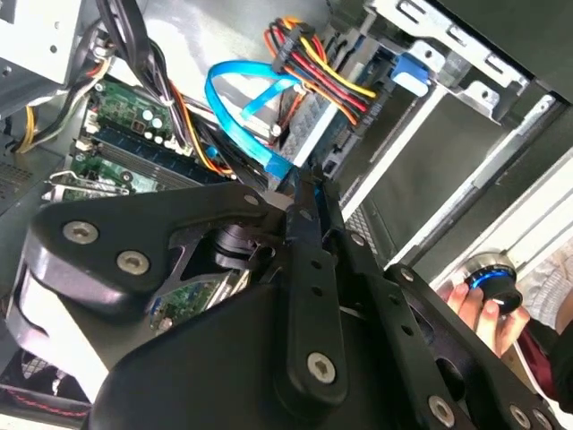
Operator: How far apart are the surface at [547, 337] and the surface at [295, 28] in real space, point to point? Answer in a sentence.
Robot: The vector from the surface at [547, 337] to the surface at [295, 28] has a length of 0.990 m.
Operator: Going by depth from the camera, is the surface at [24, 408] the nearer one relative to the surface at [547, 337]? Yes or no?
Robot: yes
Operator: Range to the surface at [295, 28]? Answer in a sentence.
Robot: The estimated depth of the surface at [295, 28] from the camera is 0.158 m.
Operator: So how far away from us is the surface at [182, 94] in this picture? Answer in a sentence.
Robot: In camera coordinates, the surface at [182, 94] has a depth of 0.323 m.
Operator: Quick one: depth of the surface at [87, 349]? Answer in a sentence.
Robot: The camera is separated from the surface at [87, 349] by 0.061 m.
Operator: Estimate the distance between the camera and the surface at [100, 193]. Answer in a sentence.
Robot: The photo places the surface at [100, 193] at a depth of 0.342 m.
